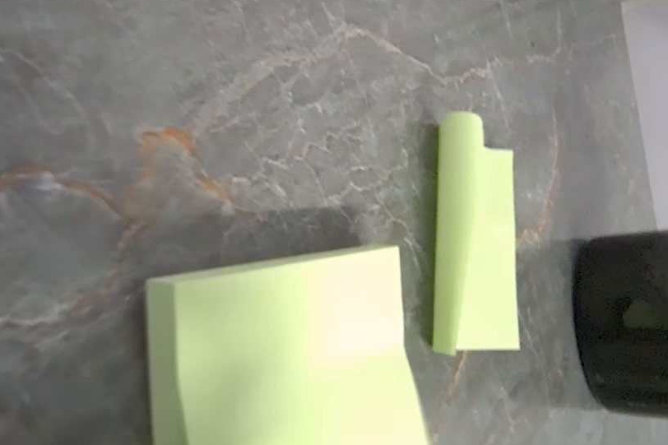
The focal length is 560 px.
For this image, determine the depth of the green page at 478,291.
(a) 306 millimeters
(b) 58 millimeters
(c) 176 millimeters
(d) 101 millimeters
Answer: (c)
